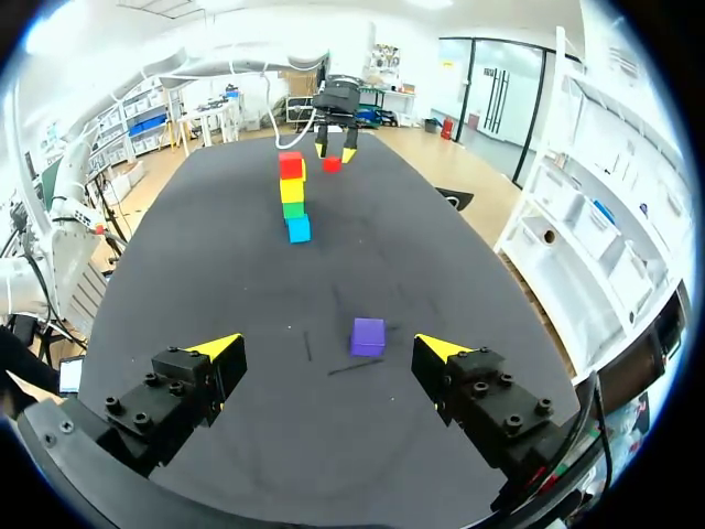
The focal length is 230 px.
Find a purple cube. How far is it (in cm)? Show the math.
Location: (369, 336)
Edges: (350, 336), (386, 339)
Span in pixels = √((386 − 350)² + (339 − 336)²) = 36 px
Real span ≈ 3.3 cm
Distance from the camera = focal length × real span / span in pixels = 230 × 3.3 / 36 = 21.1 cm
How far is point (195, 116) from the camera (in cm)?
162.1
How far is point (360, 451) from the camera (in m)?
0.15
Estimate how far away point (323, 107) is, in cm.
42.4
